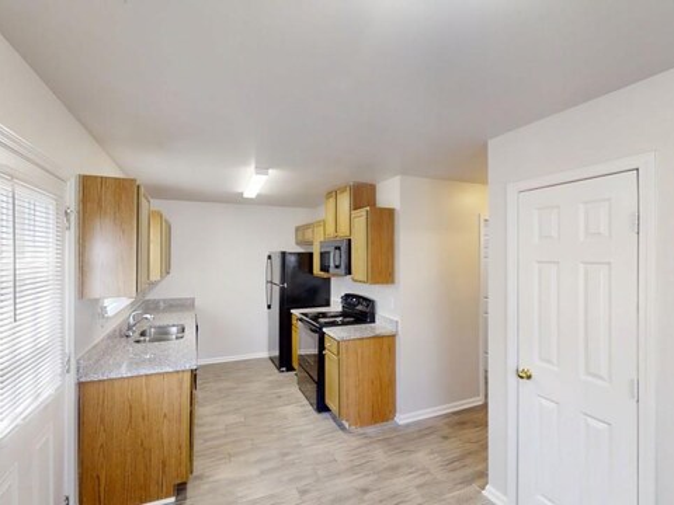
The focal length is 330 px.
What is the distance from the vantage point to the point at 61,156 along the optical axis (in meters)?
1.79

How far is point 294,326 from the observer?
4630 mm

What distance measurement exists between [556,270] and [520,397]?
2.79 ft

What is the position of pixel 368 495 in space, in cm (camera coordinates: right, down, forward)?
(22, 168, 231)

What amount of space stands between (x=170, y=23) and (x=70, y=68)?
65 cm

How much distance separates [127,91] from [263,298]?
4.08 meters

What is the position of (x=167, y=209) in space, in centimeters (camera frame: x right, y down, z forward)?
(-251, -63, 495)

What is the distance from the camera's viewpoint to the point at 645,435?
1528 mm

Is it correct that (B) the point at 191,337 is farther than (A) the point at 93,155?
Yes

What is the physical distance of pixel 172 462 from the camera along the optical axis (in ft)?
7.12

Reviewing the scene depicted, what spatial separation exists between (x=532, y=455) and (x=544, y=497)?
0.72ft

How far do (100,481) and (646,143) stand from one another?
136 inches

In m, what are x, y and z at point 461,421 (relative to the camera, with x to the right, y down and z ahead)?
(1.25, 1.70, 3.37)

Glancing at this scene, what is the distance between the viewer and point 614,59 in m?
1.38

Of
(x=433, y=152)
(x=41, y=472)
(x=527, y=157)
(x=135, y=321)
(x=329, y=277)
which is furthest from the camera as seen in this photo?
(x=329, y=277)

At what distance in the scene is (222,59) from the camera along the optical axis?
54.1 inches

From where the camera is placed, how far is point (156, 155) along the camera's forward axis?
2.69 metres

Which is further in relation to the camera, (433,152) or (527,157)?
(433,152)

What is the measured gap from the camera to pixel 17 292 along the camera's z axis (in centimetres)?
133

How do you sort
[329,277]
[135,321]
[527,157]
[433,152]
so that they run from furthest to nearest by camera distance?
1. [329,277]
2. [135,321]
3. [433,152]
4. [527,157]

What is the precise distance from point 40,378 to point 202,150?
1.74 metres

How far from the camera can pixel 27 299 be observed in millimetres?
1414

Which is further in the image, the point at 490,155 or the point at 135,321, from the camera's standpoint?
the point at 135,321
